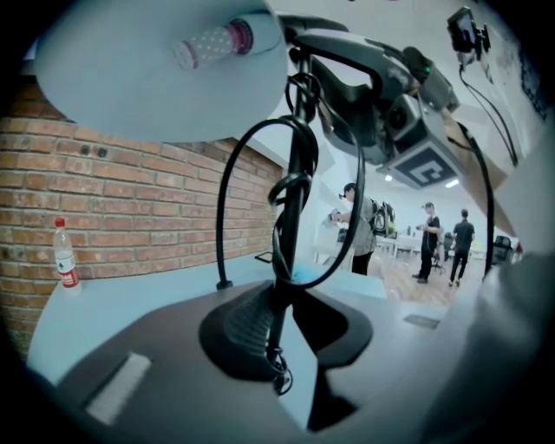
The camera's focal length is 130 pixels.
From the camera's viewpoint, the farther of the thin stem seen at column 290, row 218 and the spot at column 242, row 223 is the spot at column 242, row 223.
From the camera's viewpoint, the farther of the spot at column 280, row 137 and the spot at column 356, row 124 is the spot at column 280, row 137.
From the camera's viewpoint, the farther of the spot at column 186, row 156 and the spot at column 371, row 284 is the spot at column 371, row 284.
The range from the camera to the spot at column 225, row 243 is 67.8 centimetres.
The camera sees the spot at column 375, row 280 at a depth of 57.3 centimetres.
The segment joining the spot at column 186, row 156 and the spot at column 375, row 280 has a length of 109.8 centimetres.
The vector from the spot at column 280, row 137 to the thin stem seen at column 290, row 218 has a length of 83.3 centimetres.
